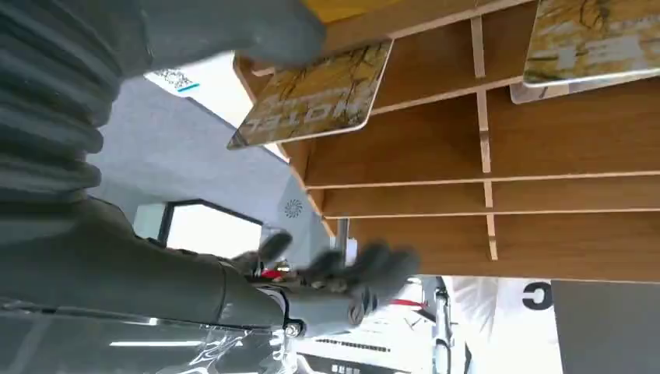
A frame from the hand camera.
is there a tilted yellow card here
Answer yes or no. Yes.
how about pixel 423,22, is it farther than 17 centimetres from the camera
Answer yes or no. No.
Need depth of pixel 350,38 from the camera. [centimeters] The camera is 13.6 centimetres from pixel 350,38.
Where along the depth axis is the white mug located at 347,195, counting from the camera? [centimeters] The camera can't see the white mug from here.
